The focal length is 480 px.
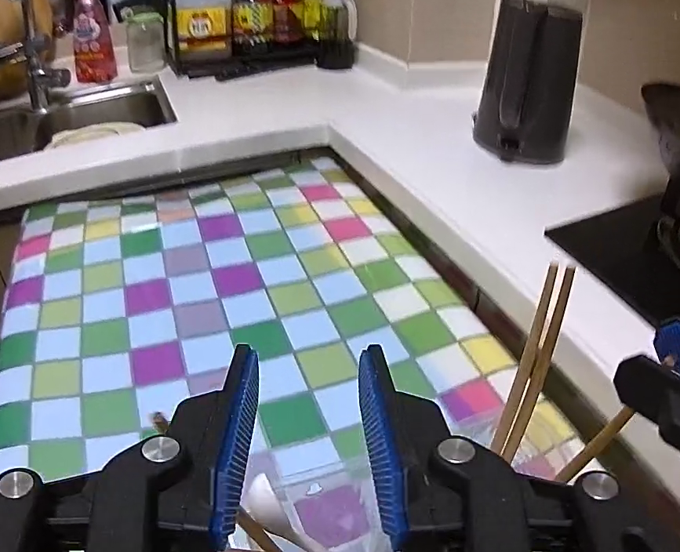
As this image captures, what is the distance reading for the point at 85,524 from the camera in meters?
0.07

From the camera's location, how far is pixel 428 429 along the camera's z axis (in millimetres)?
92

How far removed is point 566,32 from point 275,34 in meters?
0.70

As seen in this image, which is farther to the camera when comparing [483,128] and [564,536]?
[483,128]

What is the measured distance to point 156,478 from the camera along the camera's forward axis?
0.07 meters

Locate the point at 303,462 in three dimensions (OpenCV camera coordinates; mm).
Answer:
(-27, 147, 361)

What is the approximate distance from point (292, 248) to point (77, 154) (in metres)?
0.40

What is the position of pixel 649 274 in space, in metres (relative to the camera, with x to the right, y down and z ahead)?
(0.358, 0.005, 0.475)

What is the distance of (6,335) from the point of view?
417mm

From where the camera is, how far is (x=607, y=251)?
0.50 m

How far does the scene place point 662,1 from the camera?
2.127ft

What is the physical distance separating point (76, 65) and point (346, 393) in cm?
101.0

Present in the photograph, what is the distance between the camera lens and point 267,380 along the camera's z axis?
1.376ft

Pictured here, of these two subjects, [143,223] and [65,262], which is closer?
[65,262]

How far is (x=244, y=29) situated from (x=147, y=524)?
1103mm

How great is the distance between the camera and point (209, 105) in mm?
824

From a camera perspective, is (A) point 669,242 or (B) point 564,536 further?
(A) point 669,242
